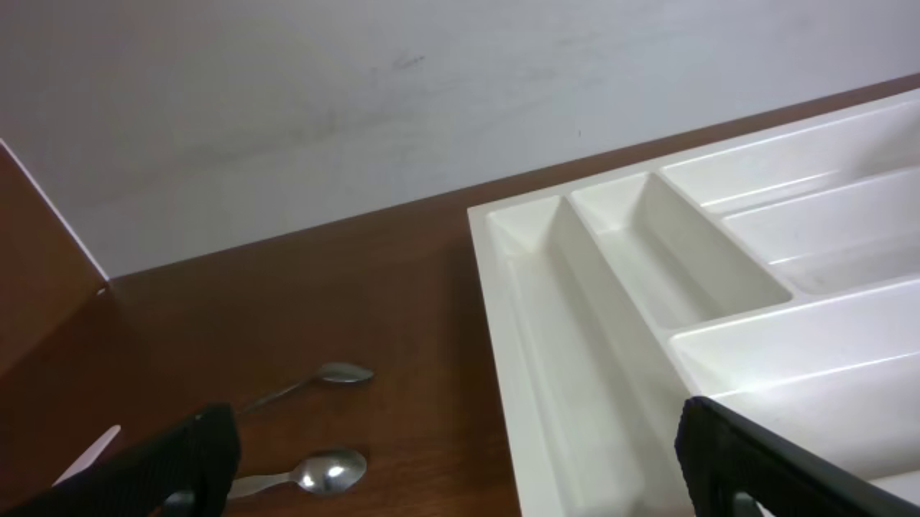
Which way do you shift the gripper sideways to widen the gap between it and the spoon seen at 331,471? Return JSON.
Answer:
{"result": "right"}
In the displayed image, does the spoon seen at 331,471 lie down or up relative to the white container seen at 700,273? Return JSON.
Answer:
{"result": "down"}
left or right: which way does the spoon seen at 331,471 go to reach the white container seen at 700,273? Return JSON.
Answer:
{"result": "right"}
